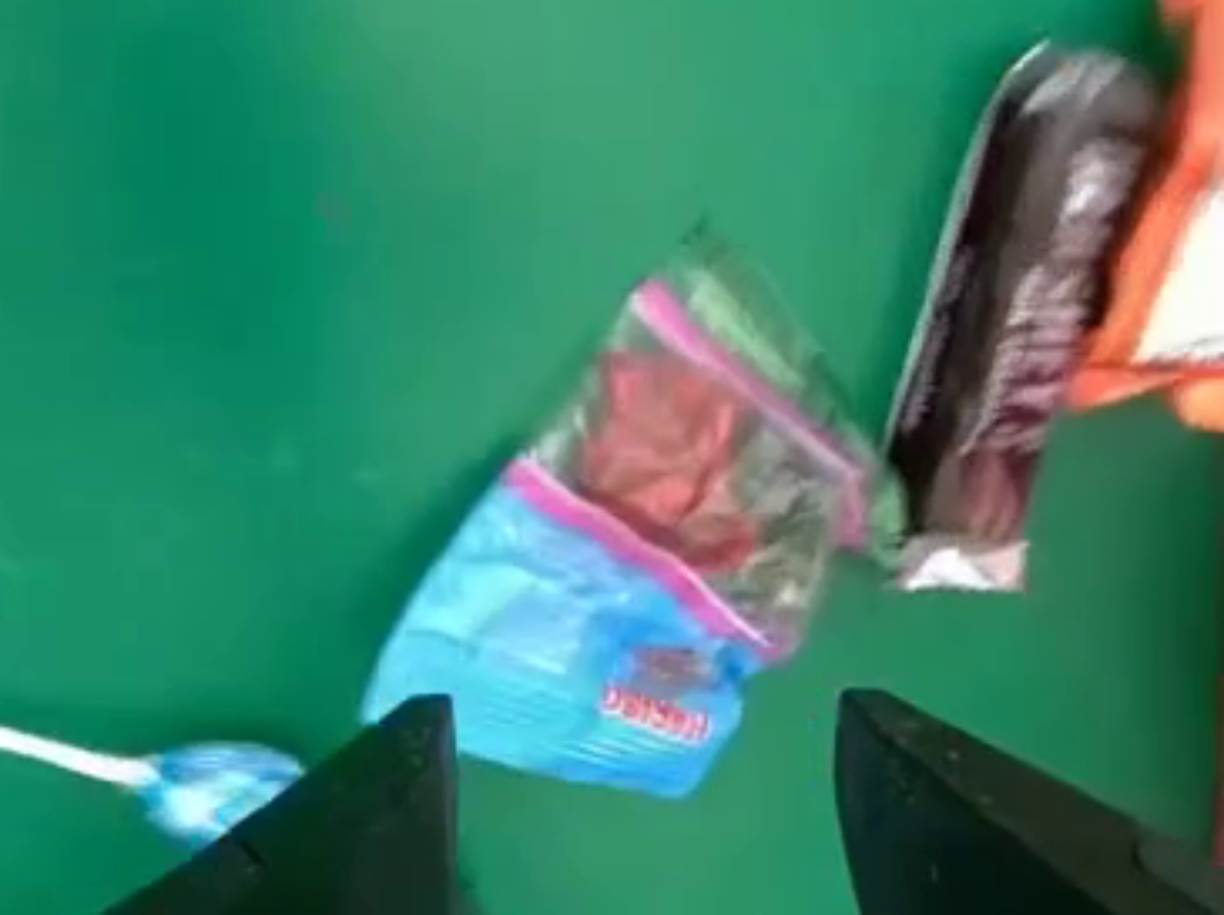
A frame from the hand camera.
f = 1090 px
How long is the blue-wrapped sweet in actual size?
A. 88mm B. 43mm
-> A. 88mm
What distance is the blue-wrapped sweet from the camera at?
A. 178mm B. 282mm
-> A. 178mm
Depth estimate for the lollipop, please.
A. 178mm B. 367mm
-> A. 178mm
